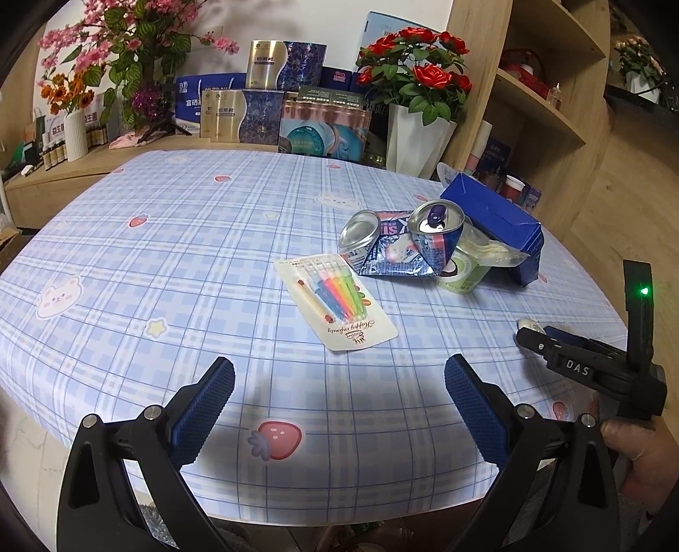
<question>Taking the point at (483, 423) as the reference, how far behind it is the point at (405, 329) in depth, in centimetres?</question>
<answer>about 14.0 centimetres</answer>
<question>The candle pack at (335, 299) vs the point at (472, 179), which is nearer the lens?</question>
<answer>the candle pack at (335, 299)</answer>
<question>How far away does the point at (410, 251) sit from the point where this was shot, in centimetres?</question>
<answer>about 23.9 centimetres</answer>
